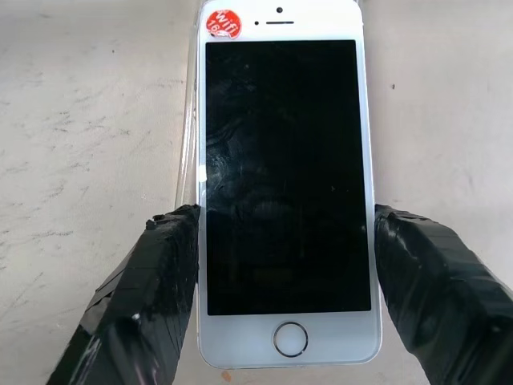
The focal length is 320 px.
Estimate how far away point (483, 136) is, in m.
0.115
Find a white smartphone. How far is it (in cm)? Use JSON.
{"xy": [289, 292], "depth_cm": 9.3}
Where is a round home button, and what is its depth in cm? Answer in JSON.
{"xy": [291, 336], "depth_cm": 9.2}
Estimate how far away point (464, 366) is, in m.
0.058
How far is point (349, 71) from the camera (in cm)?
10.2
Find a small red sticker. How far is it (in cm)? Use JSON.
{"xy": [223, 23], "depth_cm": 10.4}
